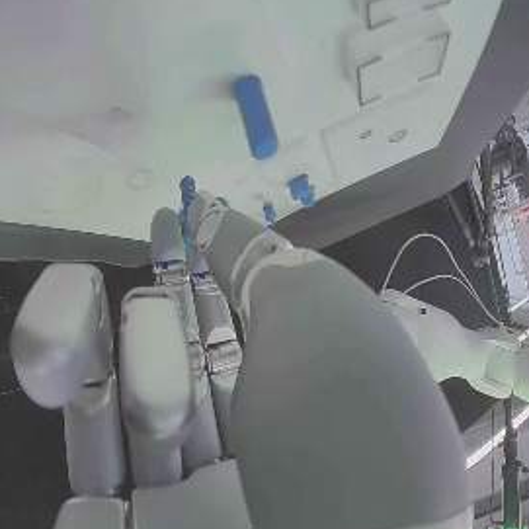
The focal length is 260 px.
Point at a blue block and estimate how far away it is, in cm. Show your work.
Pixel: (248, 94)
Endpoints: (244, 76), (268, 157)
Size in pixels = sqrt((268 - 244)^2 + (157 - 76)^2) = 84 px
Real size: about 4.3 cm
Distance = focal length * real size / size in pixels = 260 * 4.3 / 84 = 13.3 cm
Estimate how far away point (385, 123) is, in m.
0.223
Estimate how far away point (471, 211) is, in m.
0.667
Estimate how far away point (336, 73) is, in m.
0.154
